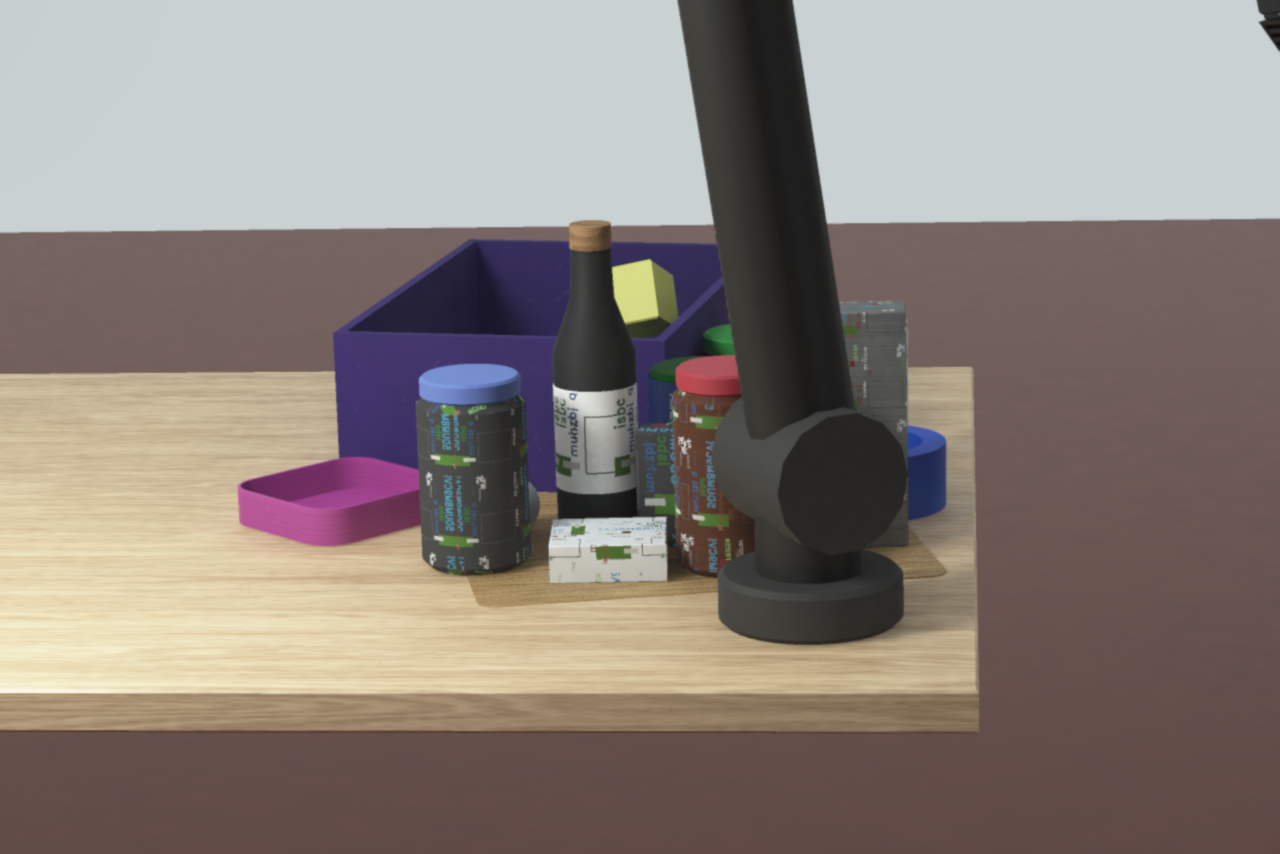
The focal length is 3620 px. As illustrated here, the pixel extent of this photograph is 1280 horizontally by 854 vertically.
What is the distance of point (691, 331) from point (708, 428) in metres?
0.32

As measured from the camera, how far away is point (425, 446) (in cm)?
253.0

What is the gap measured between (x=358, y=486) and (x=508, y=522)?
10.56 inches

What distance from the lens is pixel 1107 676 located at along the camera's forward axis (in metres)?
4.37

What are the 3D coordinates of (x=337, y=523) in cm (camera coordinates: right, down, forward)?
(-21.9, 7.0, 262.4)

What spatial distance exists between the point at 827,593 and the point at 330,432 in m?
0.72

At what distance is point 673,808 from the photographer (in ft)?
12.98

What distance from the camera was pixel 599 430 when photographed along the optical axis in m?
2.58

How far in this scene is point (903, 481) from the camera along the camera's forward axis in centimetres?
236.8

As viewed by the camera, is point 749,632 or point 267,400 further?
point 267,400

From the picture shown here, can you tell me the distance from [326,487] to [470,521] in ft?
0.87

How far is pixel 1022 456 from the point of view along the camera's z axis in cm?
541.4

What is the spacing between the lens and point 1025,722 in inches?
165.74

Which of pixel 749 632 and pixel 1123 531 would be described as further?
pixel 1123 531

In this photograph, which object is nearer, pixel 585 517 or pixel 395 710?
pixel 395 710

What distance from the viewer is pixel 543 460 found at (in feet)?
9.03

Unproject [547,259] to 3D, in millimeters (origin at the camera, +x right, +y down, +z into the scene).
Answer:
(-79, -144, 3106)
